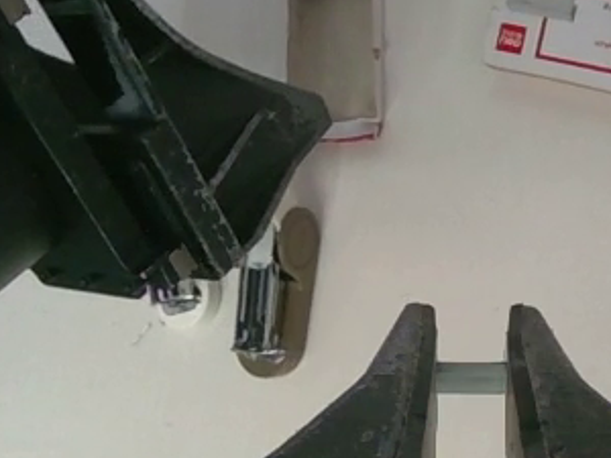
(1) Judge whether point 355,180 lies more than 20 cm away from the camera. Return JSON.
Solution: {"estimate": true}
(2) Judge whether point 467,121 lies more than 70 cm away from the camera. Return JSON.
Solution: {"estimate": false}
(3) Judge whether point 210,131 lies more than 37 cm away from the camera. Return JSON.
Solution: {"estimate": false}
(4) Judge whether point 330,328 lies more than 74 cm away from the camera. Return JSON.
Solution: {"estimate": false}
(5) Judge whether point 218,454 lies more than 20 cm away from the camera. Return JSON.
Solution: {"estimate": true}
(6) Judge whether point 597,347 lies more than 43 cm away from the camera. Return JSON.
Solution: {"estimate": false}
